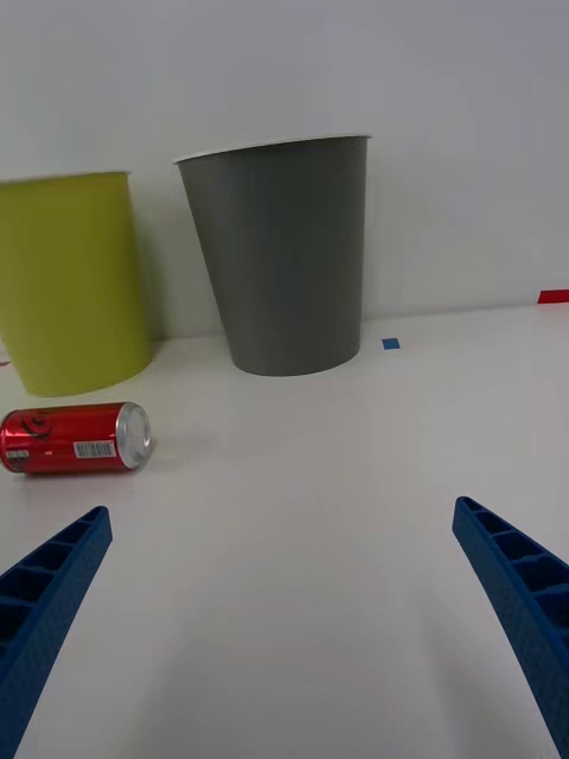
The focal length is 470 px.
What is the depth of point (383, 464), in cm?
33.7
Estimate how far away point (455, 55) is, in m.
0.530
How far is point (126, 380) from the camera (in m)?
0.555
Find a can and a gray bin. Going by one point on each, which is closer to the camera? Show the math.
Can: pixel (101, 435), depth ≈ 34.1 cm
Gray bin: pixel (283, 249), depth ≈ 44.3 cm
Compare the depths: 34.1 < 44.3
Closer: can
